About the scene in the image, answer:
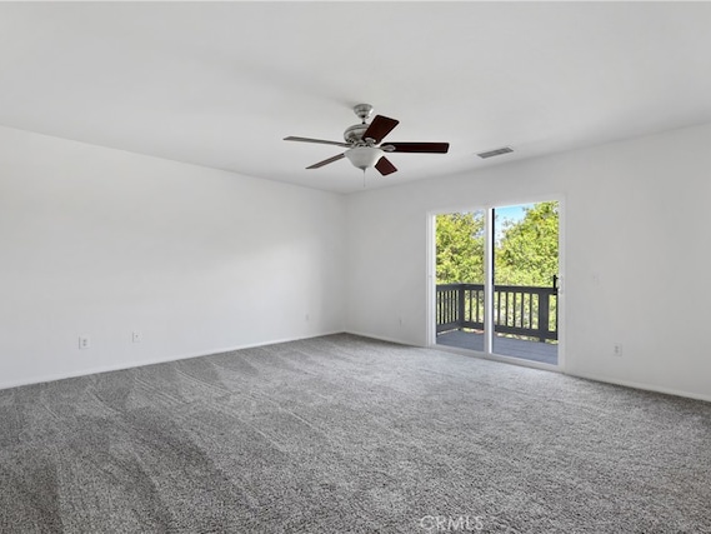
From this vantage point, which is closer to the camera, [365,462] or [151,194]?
[365,462]

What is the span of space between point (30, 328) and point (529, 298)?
609 centimetres

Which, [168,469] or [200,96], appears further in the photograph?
[200,96]

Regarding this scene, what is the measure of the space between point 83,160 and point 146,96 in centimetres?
177

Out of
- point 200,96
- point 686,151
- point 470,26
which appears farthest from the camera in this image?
point 686,151

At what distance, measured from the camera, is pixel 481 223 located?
5.06 metres

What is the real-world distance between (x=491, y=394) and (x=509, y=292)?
2535mm

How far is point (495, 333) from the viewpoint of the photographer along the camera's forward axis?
506 cm

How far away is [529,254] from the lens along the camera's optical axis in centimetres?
476

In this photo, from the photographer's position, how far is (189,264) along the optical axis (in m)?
4.91

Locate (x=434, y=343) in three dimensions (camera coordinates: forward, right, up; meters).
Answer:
(5.62, 1.17, -1.13)

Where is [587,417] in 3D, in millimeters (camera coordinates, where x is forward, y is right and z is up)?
(3060, 1876, -1210)

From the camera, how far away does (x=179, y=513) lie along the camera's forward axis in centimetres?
186

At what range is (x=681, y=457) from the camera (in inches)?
95.1

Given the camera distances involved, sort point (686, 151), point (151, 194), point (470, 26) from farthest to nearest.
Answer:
point (151, 194) > point (686, 151) > point (470, 26)

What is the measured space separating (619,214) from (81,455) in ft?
16.5

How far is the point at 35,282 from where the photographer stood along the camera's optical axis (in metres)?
3.78

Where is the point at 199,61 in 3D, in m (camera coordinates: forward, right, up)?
(2.41, -1.00, 1.31)

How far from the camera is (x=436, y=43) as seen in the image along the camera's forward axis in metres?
2.20

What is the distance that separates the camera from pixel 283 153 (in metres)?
4.34

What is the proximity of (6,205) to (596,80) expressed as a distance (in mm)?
5192

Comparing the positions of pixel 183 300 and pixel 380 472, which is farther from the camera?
pixel 183 300

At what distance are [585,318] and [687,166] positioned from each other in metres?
1.71
